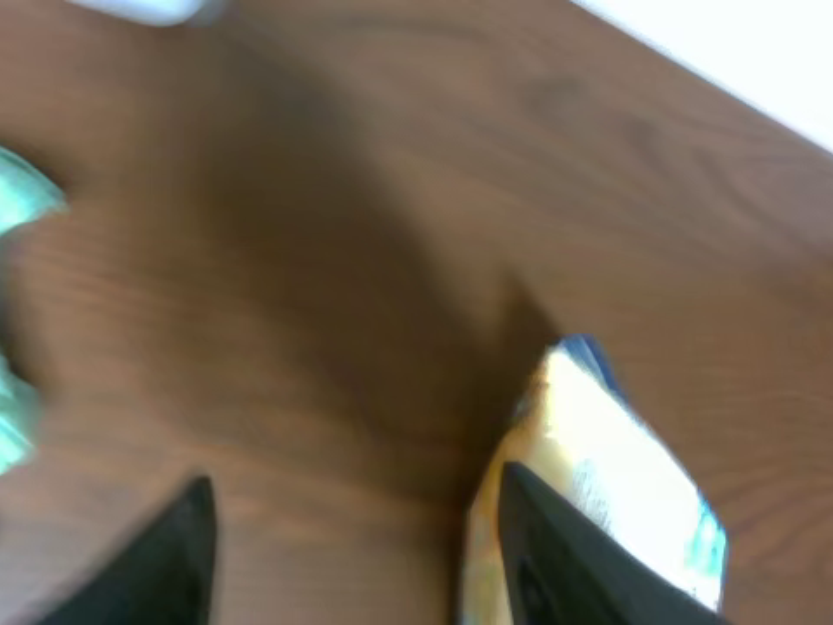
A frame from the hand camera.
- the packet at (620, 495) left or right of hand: Right
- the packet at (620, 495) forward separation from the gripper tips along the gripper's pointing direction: 4.9 in
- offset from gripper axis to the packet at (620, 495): 4.9 in right; 4.4 in down
